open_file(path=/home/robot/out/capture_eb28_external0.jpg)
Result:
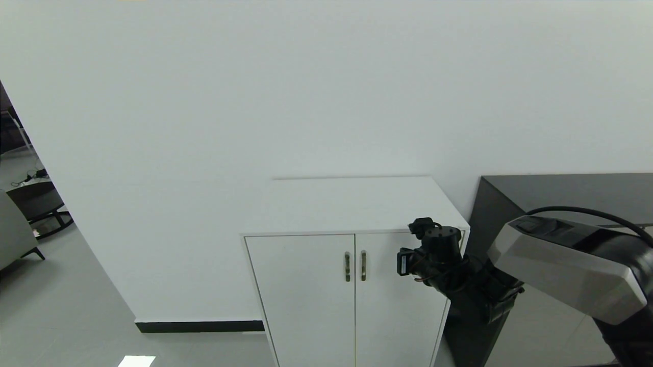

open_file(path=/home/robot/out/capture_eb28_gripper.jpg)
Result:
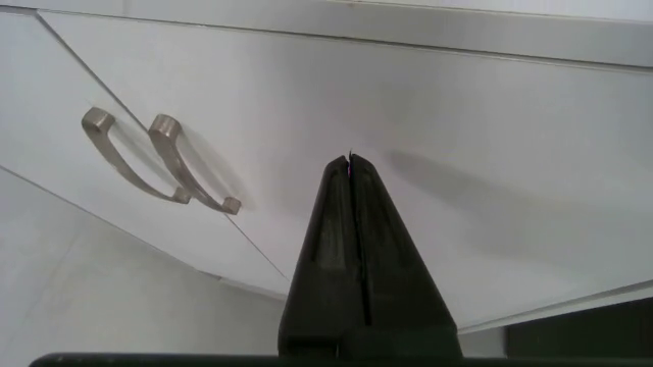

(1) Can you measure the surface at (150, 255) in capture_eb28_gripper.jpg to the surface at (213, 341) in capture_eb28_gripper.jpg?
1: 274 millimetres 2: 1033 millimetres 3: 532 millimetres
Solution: 1
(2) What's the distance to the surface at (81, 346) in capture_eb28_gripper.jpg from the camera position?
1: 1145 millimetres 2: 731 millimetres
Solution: 2
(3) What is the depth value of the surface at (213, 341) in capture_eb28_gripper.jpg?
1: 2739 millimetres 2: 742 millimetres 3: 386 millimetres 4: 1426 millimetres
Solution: 2
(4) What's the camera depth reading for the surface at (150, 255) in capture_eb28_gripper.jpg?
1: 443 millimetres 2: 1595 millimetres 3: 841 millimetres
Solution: 3
